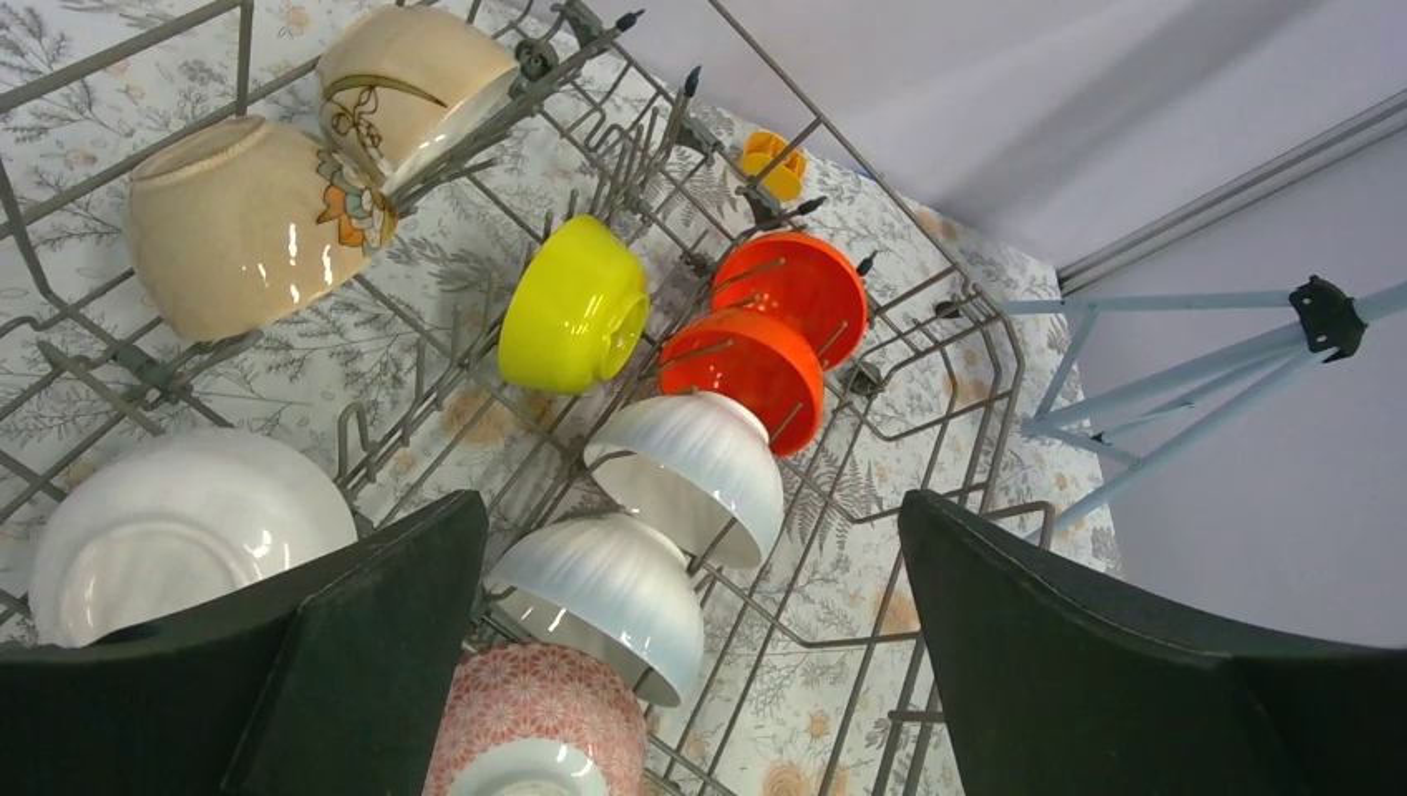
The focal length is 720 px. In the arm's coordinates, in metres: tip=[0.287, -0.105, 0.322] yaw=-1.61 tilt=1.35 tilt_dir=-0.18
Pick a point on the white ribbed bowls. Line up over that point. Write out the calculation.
White ribbed bowls: at (689, 473)
Going straight down, the gripper lands at: (398, 640)
Offset right in the picture ~ 0.093 m
Offset up in the picture ~ 0.070 m
Picture right, in the arm's axes = (cos(yaw), sin(yaw)) = (cos(-1.61), sin(-1.61)) = (-0.039, -0.999)
Picture up, in the arm's axes = (-sin(yaw), cos(yaw)) = (0.999, -0.039)
Move = offset right * picture right + offset up * picture up = 0.093 * (-0.039, -0.999) + 0.070 * (0.999, -0.039) = (0.066, -0.096) m
New position = tip + move = (0.287, -0.105) + (0.066, -0.096) = (0.353, -0.201) m
Distance to move = sqrt(0.066**2 + (-0.096)**2) = 0.116 m
Lined up already (within 0.02 m)? 0.116 >= 0.02, so no
